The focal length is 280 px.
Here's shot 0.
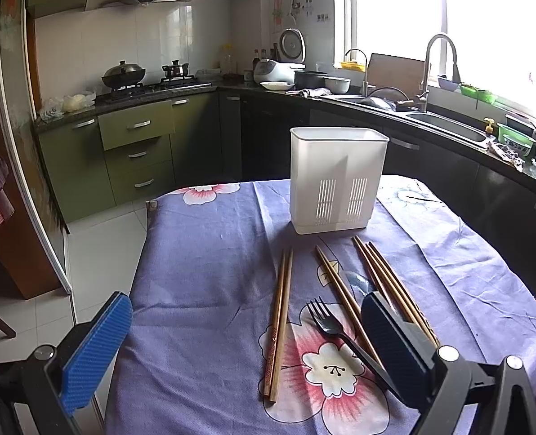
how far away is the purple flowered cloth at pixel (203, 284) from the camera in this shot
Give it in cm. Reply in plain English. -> It's roughly 34.7 cm from the lens.
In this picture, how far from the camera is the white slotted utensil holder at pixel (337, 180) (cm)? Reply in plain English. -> Depth: 39.6 cm.
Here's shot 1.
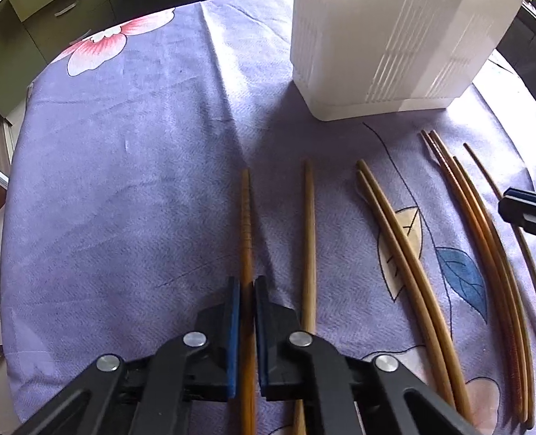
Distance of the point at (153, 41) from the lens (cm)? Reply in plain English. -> It's roughly 20.0 cm from the lens.
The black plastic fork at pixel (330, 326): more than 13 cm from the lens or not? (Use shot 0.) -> yes
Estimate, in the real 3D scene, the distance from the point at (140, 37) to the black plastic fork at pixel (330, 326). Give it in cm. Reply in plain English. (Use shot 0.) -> I'd say 237.9 cm.
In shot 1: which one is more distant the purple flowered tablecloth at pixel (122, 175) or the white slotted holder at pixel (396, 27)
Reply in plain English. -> Probably the purple flowered tablecloth.
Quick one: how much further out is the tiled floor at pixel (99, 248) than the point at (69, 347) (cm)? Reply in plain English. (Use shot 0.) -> My estimate is 142.4 cm.
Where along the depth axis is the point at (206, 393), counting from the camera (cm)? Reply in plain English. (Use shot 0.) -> 22.1 cm.
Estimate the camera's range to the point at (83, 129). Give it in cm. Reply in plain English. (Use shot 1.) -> Looks like 16.2 cm.
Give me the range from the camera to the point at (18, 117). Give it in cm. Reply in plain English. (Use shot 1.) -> Looks like 105.2 cm.
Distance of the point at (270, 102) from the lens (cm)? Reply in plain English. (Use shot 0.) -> The depth is 144.4 cm.
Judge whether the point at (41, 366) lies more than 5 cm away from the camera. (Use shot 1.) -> yes
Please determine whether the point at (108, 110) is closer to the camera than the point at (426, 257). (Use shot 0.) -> no
